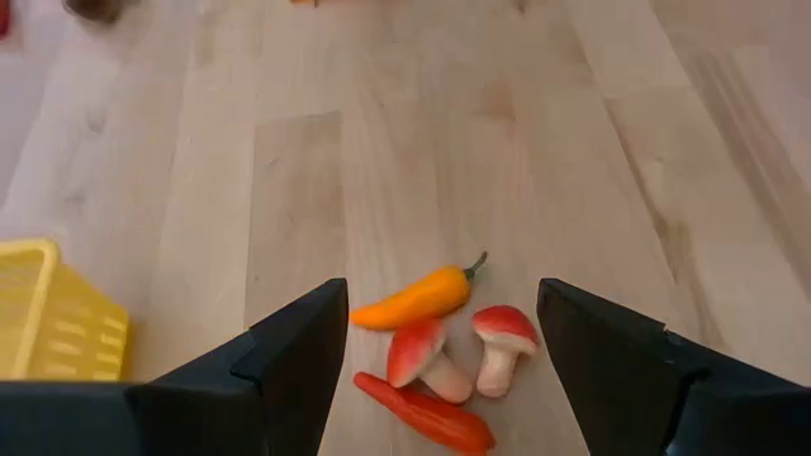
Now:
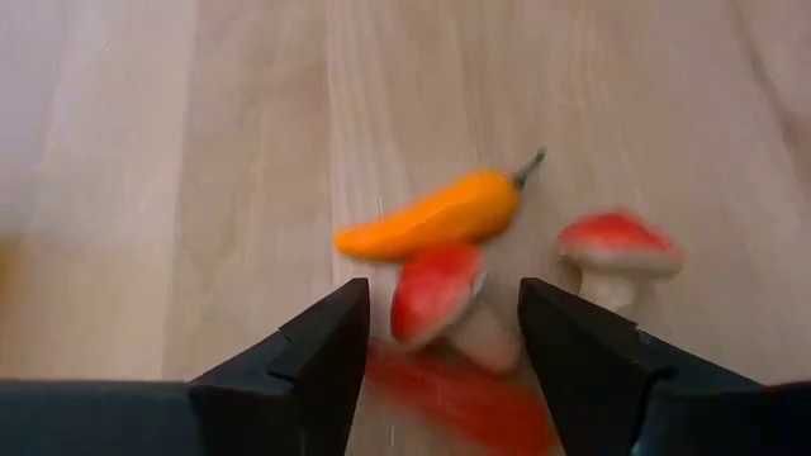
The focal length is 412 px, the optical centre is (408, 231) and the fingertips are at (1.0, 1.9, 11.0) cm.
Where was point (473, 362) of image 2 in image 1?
[439, 395]
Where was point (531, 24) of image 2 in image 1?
[483, 155]
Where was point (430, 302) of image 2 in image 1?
[409, 356]
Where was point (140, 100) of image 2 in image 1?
[217, 221]
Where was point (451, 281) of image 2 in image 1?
[422, 344]
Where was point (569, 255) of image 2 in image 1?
[476, 332]
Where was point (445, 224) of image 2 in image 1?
[420, 306]
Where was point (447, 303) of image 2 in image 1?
[419, 357]
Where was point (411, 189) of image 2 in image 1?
[400, 279]
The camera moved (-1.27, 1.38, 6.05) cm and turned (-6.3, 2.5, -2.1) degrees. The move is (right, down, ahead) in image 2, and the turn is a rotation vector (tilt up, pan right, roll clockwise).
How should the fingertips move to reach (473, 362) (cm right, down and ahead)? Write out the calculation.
Same point in image 1: (439, 395)
Lens distortion: small
Corrected for the turn = (439, 395) rotated by (6.3, -2.5, 2.1) degrees = (415, 345)
Shift in x = 415 - 473 = -58 px
Pixels from centre = 415 - 408 = 7 px
Depth = (focal length * move right - pixels from centre * move ahead) / shift = (412 * (-1.27) - 7 * 6.05) / (-58) = (-523.24 - 42.35) / (-58) = -565.59 / (-58) = 9.8 cm
Right of the camera = (x - centre x) * depth / focal length = (473 - 408) * 9.8 / 412 = 1.5 cm
Down from the camera = (y - centre y) * depth / focal length = (362 - 231) * 9.8 / 412 = 3.1 cm
From the fingertips = (right, down, depth) - fingertips = (1.5, 3.1, 9.8) - (1.0, 1.9, 11.0) = (0.5, 1.2, -1.2) cm
Between the fingers? yes
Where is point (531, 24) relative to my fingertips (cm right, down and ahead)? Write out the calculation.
Same point in image 1: (483, 155)
Lens distortion: small
Corrected for the turn = (483, 155) rotated by (6.3, -2.5, 2.1) degrees = (470, 110)
Shift in y = 110 - 24 = 86 px
Pixels from centre = 110 - 231 = -121 px
Depth = (focal length * move down - pixels from centre * move ahead) / shift = (412 * 1.38 - (-121) * 6.05) / 86 = (568.56 - (-732.05)) / 86 = 1300.61 / 86 = 15.1 cm
Right of the camera = (x - centre x) * depth / focal length = (531 - 408) * 15.1 / 412 = 4.5 cm
Down from the camera = (y - centre y) * depth / focal length = (24 - 231) * 15.1 / 412 = -7.6 cm
From the fingertips = (right, down, depth) - fingertips = (4.5, -7.6, 15.1) - (1.0, 1.9, 11.0) = (3.5, -9.5, 4.1) cm
Between the fingers? no
